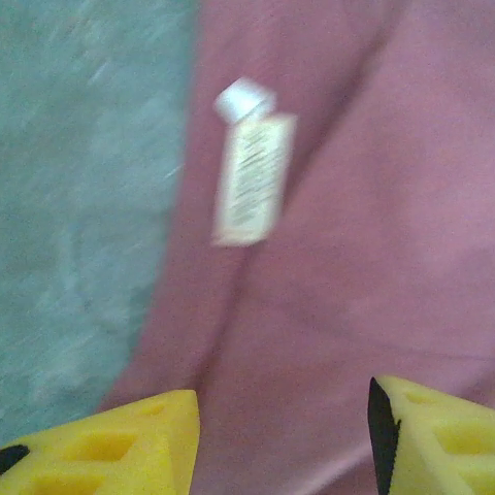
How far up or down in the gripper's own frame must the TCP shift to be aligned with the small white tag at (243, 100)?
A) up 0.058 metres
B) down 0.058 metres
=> A
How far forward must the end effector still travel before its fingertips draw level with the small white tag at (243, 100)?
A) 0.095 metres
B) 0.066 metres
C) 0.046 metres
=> B
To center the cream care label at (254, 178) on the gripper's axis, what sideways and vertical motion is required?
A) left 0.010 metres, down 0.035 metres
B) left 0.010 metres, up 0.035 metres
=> B
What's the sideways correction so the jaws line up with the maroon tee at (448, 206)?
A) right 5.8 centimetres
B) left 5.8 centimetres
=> A
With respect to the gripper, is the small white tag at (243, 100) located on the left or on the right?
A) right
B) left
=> B
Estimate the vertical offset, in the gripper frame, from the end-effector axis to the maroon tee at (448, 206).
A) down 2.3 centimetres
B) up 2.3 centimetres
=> B
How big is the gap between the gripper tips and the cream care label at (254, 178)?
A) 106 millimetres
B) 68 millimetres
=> B
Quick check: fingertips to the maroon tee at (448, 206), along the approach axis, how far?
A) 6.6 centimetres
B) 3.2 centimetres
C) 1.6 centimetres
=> A
